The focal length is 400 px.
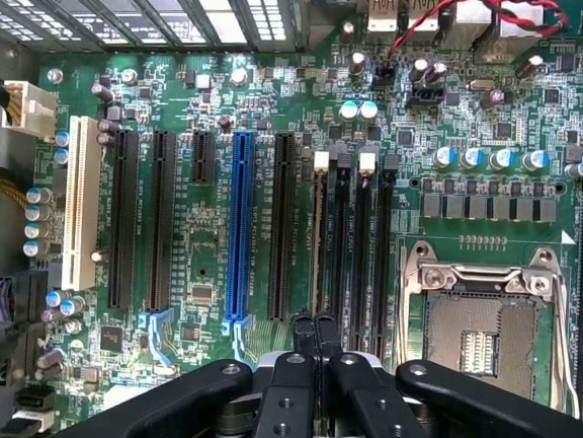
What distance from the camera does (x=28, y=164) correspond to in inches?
8.18

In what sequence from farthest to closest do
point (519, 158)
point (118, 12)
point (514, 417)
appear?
point (519, 158), point (118, 12), point (514, 417)

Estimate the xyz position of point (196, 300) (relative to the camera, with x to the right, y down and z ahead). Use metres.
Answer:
(-0.048, 0.042, 0.203)

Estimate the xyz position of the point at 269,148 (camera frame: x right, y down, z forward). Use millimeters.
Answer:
(-11, -35, 200)

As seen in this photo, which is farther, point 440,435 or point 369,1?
point 369,1

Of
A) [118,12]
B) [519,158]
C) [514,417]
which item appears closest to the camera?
[514,417]

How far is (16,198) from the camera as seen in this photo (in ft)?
0.663

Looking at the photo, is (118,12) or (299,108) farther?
(299,108)

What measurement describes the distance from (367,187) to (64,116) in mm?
164

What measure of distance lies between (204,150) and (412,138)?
10.1cm

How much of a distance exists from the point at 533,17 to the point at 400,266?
11.8 centimetres

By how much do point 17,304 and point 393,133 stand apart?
0.658ft

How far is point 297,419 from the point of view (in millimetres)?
79

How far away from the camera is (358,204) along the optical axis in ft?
0.633

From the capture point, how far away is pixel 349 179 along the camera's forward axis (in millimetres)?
182

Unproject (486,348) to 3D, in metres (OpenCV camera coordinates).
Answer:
(0.092, 0.061, 0.190)

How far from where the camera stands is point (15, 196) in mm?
201

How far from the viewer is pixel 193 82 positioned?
202 millimetres

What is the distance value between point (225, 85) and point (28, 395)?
190 mm

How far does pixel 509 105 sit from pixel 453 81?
28mm

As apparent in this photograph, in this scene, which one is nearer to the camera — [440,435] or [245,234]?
[440,435]

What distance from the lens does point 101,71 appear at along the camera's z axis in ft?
0.677

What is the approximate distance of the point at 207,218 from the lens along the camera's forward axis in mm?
202
